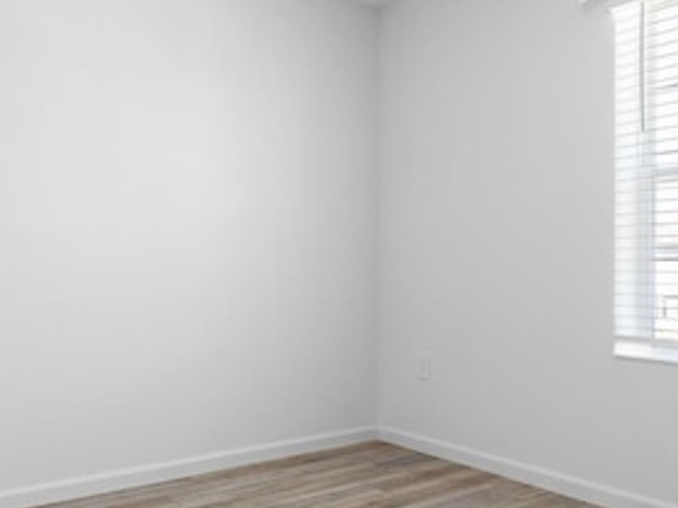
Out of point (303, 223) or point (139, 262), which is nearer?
point (139, 262)

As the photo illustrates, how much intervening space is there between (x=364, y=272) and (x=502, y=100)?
3.92 ft

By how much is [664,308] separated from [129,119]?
7.77 feet

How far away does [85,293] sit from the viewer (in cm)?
307

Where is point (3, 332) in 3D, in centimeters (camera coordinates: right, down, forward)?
(-136, 32, 282)

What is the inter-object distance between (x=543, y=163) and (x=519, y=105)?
306mm

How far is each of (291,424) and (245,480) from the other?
526mm

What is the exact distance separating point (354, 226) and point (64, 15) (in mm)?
1873

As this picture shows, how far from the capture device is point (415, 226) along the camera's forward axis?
4.00 m

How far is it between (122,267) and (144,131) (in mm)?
624

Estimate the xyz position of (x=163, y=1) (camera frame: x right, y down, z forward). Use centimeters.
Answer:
(-82, -117, 335)

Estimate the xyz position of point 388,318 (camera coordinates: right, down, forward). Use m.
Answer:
(0.26, 0.36, 4.16)

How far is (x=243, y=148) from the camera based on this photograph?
365 cm

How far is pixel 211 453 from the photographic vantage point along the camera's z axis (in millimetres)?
3487

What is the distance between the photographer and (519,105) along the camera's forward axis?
3497mm

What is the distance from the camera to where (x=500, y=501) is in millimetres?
3138

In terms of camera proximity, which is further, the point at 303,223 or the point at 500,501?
the point at 303,223

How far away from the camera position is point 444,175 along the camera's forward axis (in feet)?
12.6

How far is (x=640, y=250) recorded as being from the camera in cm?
314

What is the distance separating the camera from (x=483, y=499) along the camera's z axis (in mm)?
3162

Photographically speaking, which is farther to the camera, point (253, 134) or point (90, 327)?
point (253, 134)
